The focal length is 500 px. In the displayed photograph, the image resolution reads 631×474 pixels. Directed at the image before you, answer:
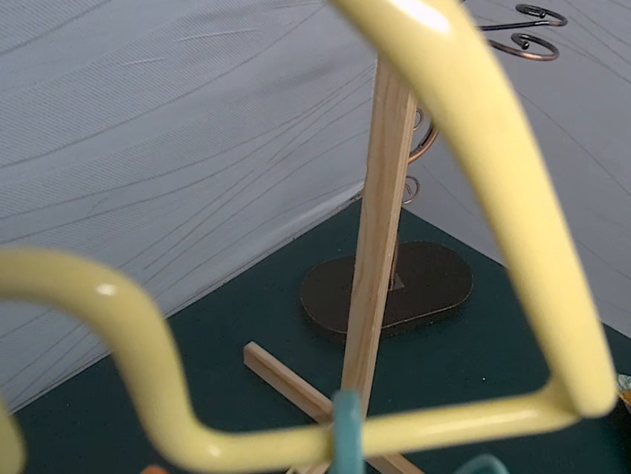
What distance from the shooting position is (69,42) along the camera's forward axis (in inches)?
16.74

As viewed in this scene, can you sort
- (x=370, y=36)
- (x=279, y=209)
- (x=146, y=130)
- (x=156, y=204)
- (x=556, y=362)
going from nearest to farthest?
(x=370, y=36)
(x=556, y=362)
(x=146, y=130)
(x=156, y=204)
(x=279, y=209)

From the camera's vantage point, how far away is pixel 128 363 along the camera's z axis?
0.101 meters

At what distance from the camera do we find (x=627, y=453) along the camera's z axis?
17.62 inches

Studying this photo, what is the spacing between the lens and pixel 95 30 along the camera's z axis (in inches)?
17.06

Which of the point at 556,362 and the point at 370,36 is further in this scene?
the point at 556,362

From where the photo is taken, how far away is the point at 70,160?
1.543 ft

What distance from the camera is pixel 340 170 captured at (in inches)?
29.39

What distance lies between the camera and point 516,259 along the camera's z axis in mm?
72

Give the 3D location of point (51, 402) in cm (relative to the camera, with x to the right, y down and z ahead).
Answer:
(-23.1, 14.1, 51.3)

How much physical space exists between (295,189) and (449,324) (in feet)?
0.881

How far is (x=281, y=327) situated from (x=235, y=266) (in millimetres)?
115

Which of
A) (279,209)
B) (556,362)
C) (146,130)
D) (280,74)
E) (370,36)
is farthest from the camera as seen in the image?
(279,209)

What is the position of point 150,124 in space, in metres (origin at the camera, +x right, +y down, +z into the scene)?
(-0.146, -0.098, 0.506)

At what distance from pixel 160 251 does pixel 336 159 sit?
271mm

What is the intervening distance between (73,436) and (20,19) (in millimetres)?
318

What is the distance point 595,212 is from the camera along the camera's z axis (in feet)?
1.891

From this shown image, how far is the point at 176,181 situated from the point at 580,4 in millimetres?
468

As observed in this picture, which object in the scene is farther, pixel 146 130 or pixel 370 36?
pixel 146 130

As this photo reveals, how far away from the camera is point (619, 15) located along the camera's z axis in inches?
18.65

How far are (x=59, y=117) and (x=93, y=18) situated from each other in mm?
78

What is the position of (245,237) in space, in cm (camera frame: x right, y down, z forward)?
(-8.1, 0.0, 66.3)

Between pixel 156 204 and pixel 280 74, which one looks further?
pixel 280 74
